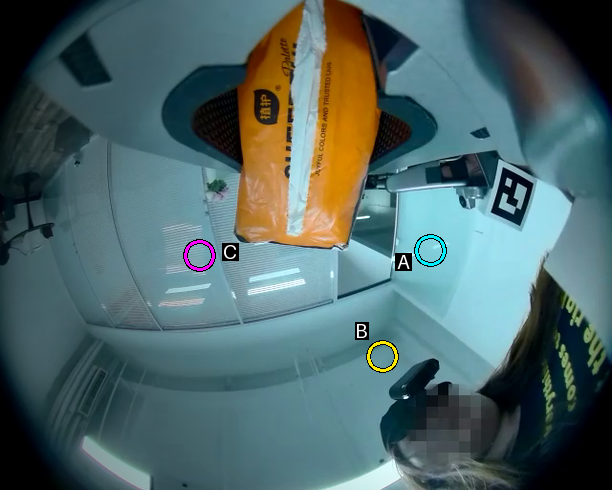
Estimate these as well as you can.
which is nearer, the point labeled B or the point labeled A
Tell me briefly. The point labeled A is closer.
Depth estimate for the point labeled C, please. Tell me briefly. Close to 43.1 inches.
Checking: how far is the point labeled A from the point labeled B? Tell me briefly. It's about 64.3 inches.
